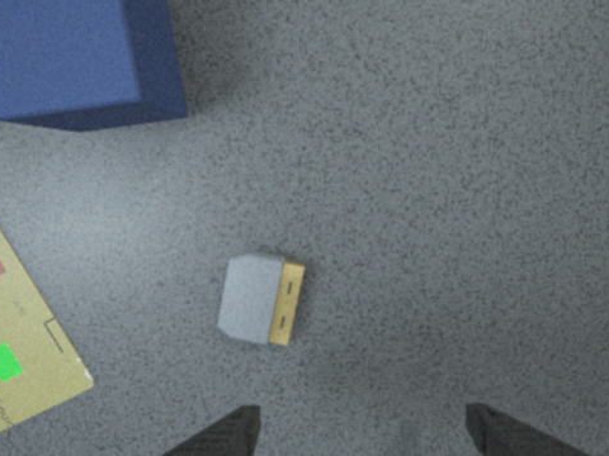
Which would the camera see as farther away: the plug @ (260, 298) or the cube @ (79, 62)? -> plug
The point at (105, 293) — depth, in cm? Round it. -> 17
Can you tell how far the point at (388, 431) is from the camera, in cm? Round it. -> 18
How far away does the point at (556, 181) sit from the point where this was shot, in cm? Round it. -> 16
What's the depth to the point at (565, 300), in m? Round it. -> 0.16
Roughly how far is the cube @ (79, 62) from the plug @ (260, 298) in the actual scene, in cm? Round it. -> 10
